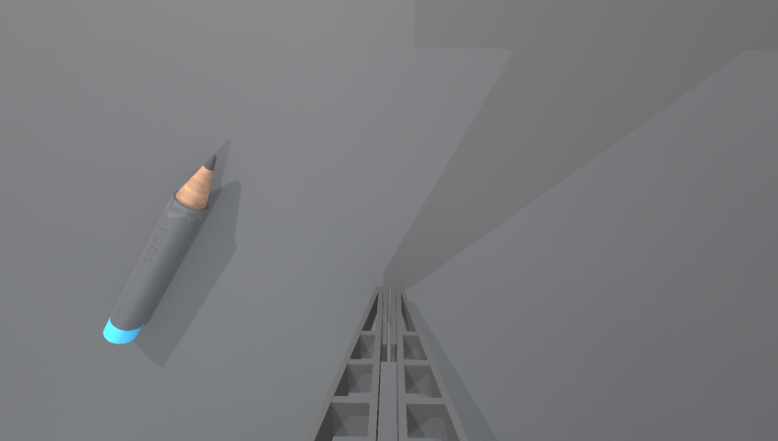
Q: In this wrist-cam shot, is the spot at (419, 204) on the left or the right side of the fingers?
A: right
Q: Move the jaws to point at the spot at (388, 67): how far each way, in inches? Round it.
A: 0 to the left, then 3 up
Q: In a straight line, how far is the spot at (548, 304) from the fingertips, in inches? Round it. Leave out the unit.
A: 3
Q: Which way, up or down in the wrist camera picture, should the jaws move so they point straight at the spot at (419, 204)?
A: up
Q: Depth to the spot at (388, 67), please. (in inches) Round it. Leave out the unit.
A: 4
